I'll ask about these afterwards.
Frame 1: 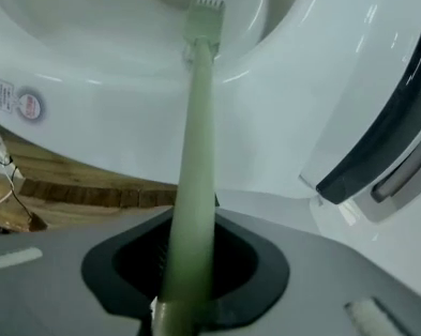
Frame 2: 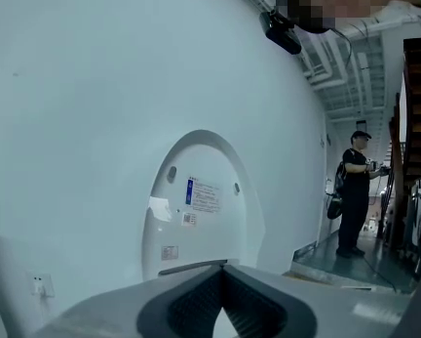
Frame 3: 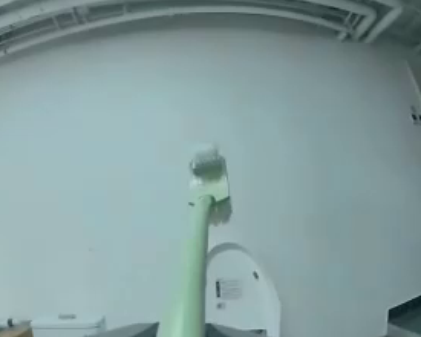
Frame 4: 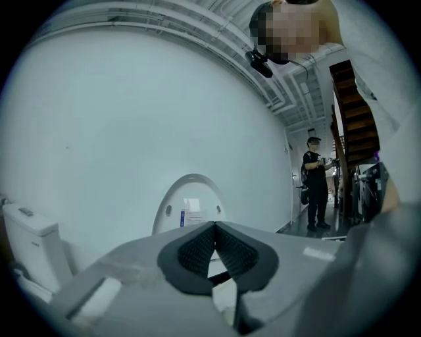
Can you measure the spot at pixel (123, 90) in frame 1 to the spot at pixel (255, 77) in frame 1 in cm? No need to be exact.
10

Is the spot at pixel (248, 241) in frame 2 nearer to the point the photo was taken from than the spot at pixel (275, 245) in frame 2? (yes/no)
yes

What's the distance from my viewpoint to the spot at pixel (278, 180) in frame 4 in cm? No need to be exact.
123

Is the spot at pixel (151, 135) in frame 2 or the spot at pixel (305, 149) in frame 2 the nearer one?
spot at pixel (151, 135) in frame 2

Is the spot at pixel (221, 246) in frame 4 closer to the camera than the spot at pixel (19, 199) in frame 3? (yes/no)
yes

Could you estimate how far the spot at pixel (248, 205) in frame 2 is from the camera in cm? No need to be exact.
55

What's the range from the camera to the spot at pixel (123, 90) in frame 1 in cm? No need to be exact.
9

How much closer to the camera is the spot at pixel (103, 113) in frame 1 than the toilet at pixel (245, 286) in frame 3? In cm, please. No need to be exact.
94

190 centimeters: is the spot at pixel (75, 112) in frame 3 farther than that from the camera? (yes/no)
no

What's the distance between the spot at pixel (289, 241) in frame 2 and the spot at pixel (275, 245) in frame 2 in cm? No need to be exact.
24

